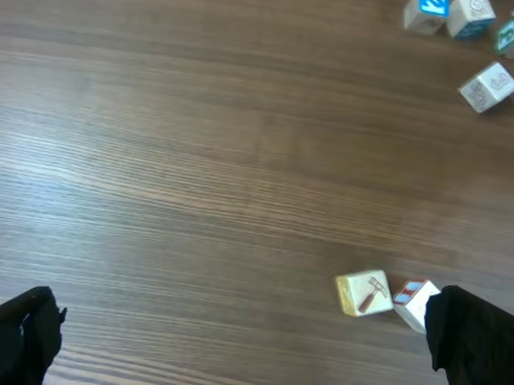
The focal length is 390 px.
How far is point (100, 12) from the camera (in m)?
0.37
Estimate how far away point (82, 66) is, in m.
0.36
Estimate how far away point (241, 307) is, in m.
0.31
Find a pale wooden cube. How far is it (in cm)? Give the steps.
Position in the image: (492, 85)
Opposite edges: (478, 74), (499, 101)
Size in the image = sqrt((499 - 478)^2 + (101 - 74)^2) = 34 px
Real size: about 3.0 cm
Depth = focal length * real size / size in the image = 390 * 3.0 / 34 = 34.4 cm
